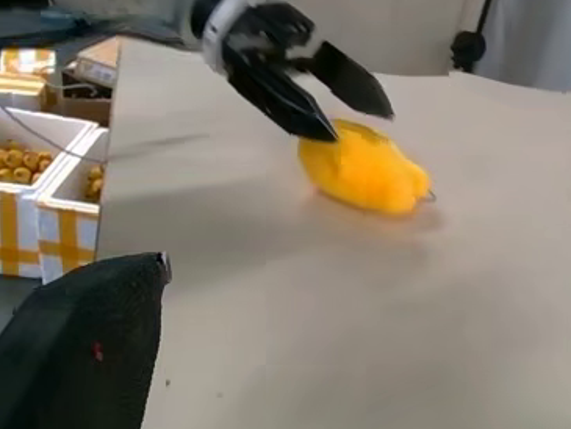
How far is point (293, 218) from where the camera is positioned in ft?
1.38

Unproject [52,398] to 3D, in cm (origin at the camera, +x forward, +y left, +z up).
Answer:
(6.6, 2.4, -1.9)

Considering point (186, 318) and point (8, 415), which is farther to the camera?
point (186, 318)

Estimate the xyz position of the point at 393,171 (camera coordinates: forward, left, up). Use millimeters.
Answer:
(421, -75, 30)

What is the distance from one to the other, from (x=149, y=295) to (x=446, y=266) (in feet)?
1.08

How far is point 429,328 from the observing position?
0.34 meters

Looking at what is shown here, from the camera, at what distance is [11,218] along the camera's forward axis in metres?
1.28

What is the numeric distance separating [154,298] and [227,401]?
7.69 inches

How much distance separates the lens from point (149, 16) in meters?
0.40

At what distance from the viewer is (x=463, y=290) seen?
378 millimetres

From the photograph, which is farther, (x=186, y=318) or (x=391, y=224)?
(x=391, y=224)

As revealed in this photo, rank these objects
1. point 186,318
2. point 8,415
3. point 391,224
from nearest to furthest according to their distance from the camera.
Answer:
point 8,415 < point 186,318 < point 391,224

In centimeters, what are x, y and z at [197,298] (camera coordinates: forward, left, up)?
(34.2, 4.7, -4.5)

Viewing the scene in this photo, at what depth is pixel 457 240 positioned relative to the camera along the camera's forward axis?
0.43m

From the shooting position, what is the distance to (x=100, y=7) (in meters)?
0.38

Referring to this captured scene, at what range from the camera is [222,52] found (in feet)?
1.31

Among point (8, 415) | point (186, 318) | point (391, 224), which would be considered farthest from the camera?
point (391, 224)

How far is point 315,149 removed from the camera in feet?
1.40

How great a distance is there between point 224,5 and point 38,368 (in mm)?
355

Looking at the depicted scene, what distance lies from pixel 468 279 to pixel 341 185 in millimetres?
109

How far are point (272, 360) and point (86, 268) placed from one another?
9.07 inches

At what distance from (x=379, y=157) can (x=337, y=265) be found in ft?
0.28
